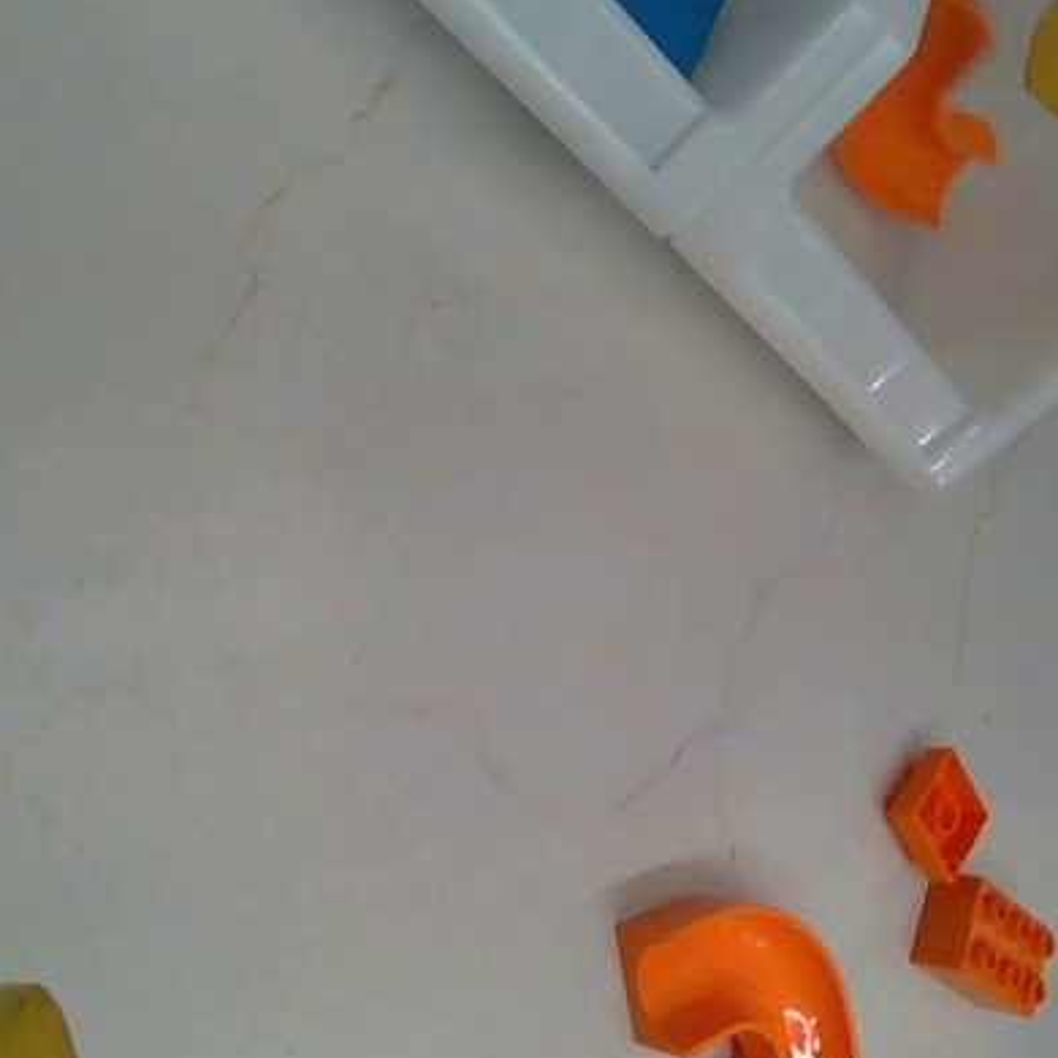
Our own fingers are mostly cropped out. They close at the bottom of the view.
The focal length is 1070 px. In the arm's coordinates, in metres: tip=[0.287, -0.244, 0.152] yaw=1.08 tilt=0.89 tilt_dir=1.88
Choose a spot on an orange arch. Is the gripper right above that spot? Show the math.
Orange arch: pixel (744, 983)
Spot straight below the gripper: (123, 914)
Offset right in the image: about 0.152 m
Offset up in the image: about -0.029 m
Image right, in the arm's axes = (cos(yaw), sin(yaw)) = (cos(1.08), sin(1.08)) = (0.471, 0.882)
Image up, in the arm's axes = (-sin(yaw), cos(yaw)) = (-0.882, 0.471)
Move = offset right * image right + offset up * image up = 0.152 * (0.471, 0.882) + (-0.029) * (-0.882, 0.471) = (0.097, 0.120) m
New position = tip + move = (0.287, -0.244) + (0.097, 0.120) = (0.384, -0.124) m
Distance to move = sqrt(0.097^2 + 0.120^2) = 0.154 m
Lined up (within 0.02 m)? 0.154 >= 0.02, so no
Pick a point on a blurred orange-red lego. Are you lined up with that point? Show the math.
Blurred orange-red lego: pixel (915, 134)
Spot straight below the gripper: (123, 914)
Offset right in the image: about 0.224 m
Offset up in the image: about 0.231 m
Image right, in the arm's axes = (cos(yaw), sin(yaw)) = (cos(1.08), sin(1.08)) = (0.471, 0.882)
Image up, in the arm's axes = (-sin(yaw), cos(yaw)) = (-0.882, 0.471)
Move = offset right * image right + offset up * image up = 0.224 * (0.471, 0.882) + 0.231 * (-0.882, 0.471) = (-0.098, 0.306) m
New position = tip + move = (0.287, -0.244) + (-0.098, 0.306) = (0.189, 0.062) m
Distance to move = sqrt((-0.098)^2 + 0.306^2) = 0.321 m
Lined up (within 0.02 m)? 0.321 >= 0.02, so no
